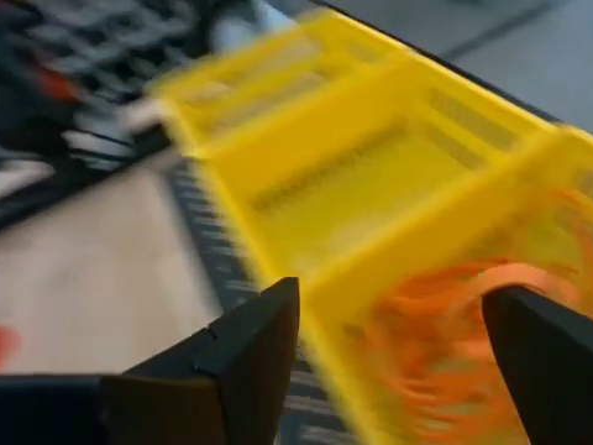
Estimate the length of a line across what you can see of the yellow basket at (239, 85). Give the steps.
Actual span ≈ 15.3 cm
Edges: (166, 123), (363, 24)
Apparent span = √((363 − 166)² + (123 − 24)²) = 220 px
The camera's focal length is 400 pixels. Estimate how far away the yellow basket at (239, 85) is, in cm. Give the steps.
Depth = focal length × actual span / apparent span = 400 × 15.3 / 220 = 27.8 cm
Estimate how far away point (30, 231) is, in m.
0.550
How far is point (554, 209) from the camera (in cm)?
20.3
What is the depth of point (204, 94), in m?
0.297
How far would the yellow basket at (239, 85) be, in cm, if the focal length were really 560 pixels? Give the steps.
Depth = focal length × actual span / apparent span = 560 × 15.3 / 220 = 38.9 cm
